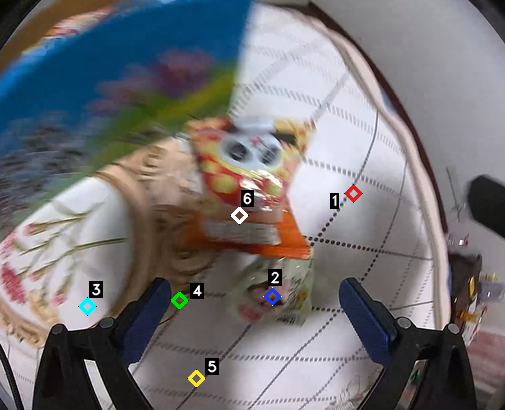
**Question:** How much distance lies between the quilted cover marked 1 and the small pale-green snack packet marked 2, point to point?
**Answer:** ~94 millimeters

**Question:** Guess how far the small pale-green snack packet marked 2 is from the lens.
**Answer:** Looks like 125 millimeters.

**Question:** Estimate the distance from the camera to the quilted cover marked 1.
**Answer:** It's 139 millimeters away.

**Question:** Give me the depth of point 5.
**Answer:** 116 millimeters or so.

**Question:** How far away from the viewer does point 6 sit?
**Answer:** The camera is 127 millimeters from point 6.

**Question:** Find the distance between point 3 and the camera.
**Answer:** Approximately 100 millimeters.

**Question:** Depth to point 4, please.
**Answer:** About 121 millimeters from the camera.

